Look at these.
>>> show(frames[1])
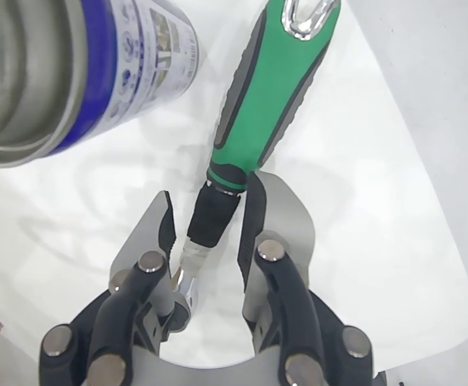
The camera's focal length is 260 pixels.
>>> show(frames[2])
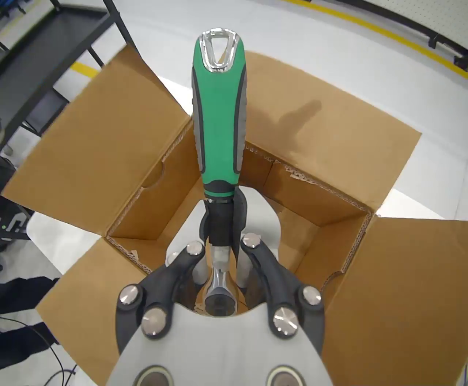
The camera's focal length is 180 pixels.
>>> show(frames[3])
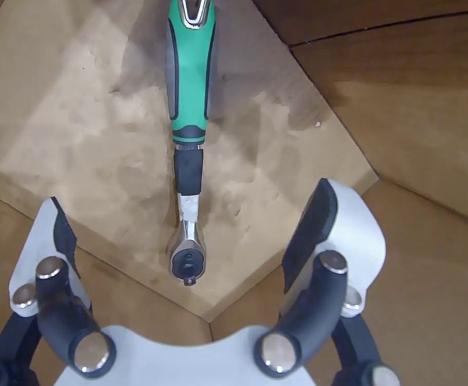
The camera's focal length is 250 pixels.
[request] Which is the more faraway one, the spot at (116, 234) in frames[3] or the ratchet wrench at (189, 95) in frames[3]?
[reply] the spot at (116, 234) in frames[3]
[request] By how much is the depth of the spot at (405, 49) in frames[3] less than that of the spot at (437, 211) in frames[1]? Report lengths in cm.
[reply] 5.1 cm
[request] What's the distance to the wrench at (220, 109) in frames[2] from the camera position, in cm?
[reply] 8.9 cm
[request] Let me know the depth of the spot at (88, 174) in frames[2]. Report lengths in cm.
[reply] 21.1 cm
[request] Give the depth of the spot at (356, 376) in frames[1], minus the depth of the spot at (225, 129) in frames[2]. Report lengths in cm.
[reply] -3.0 cm
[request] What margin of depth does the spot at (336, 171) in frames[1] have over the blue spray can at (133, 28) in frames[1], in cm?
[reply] 9.2 cm
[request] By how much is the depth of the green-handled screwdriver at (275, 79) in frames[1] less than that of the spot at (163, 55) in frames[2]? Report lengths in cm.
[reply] 114.9 cm
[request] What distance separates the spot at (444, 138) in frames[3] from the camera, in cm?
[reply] 12.7 cm
